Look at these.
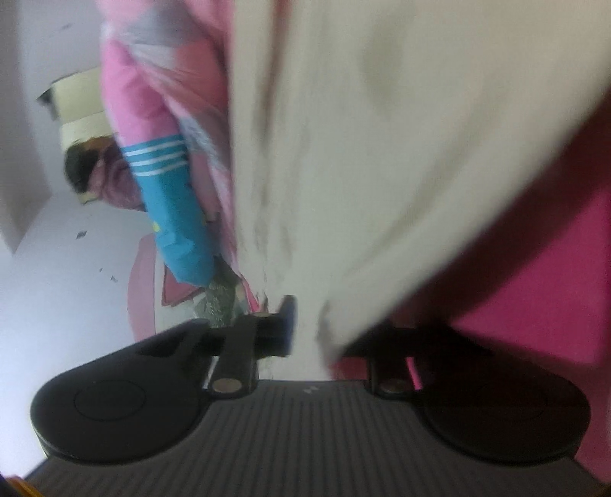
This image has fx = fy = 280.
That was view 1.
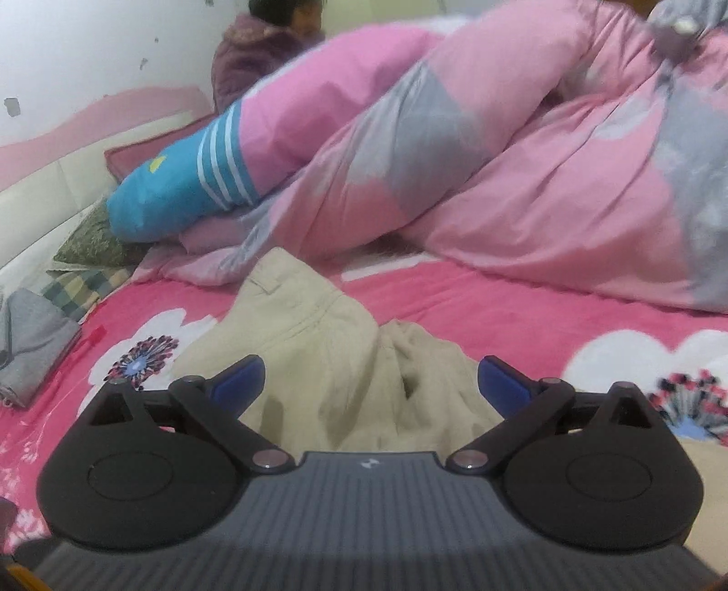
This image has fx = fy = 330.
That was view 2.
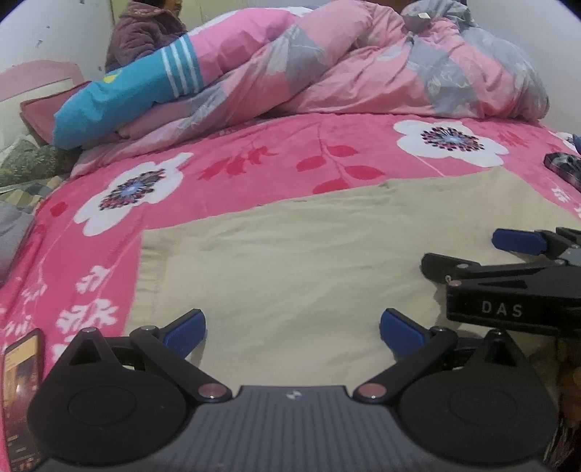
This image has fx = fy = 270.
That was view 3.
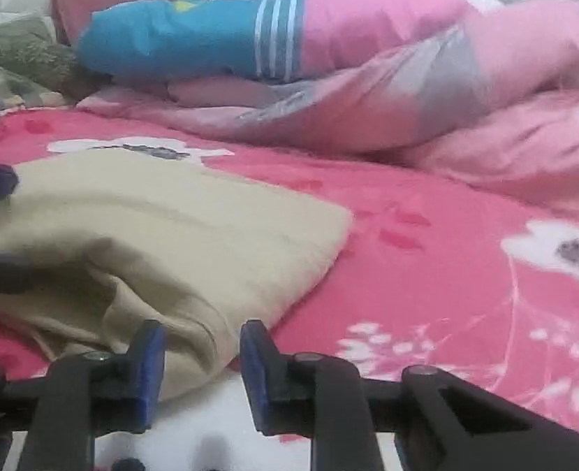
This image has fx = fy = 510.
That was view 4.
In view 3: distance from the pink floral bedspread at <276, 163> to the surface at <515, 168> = 15.5 in
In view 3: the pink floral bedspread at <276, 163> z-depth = 15.6 in
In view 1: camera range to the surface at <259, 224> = 13.6 in
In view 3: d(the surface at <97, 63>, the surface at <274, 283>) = 81.3 in
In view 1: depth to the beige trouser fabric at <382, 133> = 4.5 in
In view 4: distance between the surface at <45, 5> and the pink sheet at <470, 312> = 52.5 in
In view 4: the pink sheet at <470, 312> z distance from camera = 13.0 in
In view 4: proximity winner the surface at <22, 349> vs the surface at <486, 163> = the surface at <22, 349>
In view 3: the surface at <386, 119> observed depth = 20.1 in
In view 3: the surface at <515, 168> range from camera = 12.3 in
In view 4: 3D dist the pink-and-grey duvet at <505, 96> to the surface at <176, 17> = 22.9 in
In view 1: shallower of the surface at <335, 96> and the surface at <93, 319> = the surface at <335, 96>
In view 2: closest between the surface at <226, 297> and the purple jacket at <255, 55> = the surface at <226, 297>
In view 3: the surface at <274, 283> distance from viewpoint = 7.0 in
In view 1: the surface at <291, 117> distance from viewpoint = 8.4 in
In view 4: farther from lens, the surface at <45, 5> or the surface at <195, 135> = the surface at <45, 5>
